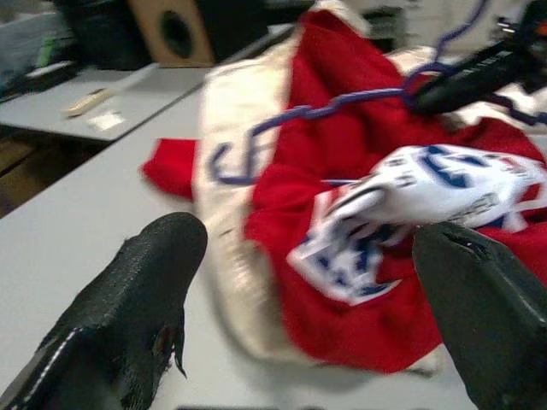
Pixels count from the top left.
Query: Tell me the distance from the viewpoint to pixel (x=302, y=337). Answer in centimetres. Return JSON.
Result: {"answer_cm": 18.9}
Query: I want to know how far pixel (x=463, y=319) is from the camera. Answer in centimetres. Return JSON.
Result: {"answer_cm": 7.7}
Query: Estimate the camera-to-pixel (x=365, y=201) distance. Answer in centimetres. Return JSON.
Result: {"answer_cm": 19.6}
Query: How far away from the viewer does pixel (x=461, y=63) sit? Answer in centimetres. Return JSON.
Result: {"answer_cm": 26.0}
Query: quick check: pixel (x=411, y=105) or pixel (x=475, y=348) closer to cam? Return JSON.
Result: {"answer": "pixel (x=475, y=348)"}
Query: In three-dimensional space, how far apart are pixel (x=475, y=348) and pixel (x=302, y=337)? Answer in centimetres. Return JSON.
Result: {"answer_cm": 12.7}
